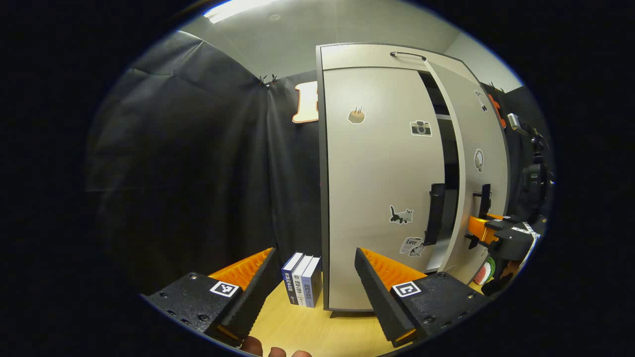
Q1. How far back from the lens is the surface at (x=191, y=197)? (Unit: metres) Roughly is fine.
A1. Its depth is about 0.39 metres.

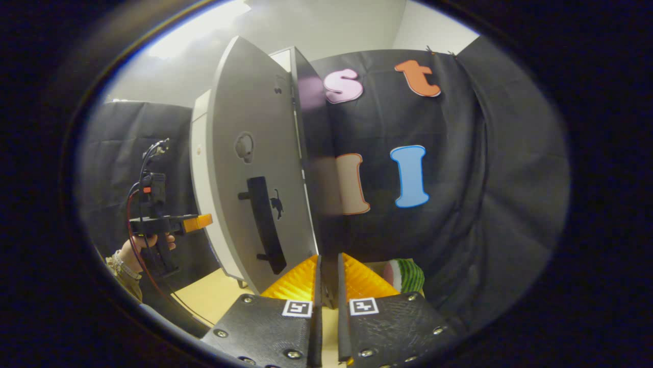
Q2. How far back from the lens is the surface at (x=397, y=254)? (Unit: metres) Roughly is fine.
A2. Its depth is about 0.64 metres.

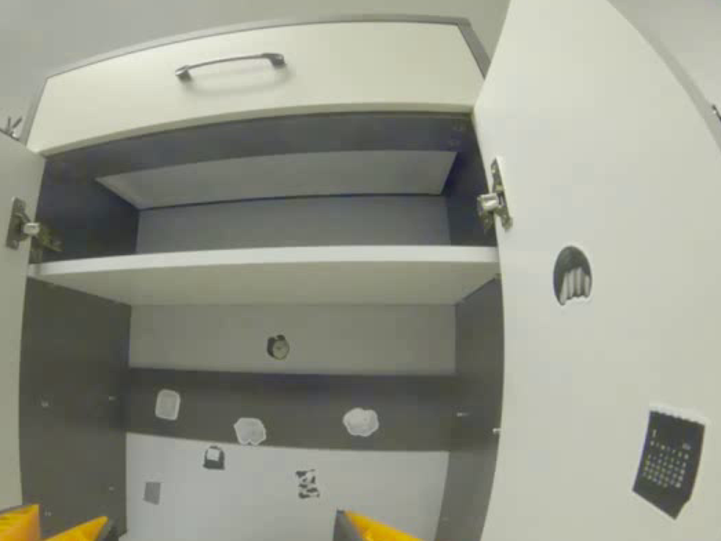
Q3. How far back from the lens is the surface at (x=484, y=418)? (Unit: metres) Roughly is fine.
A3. Its depth is about 0.45 metres.

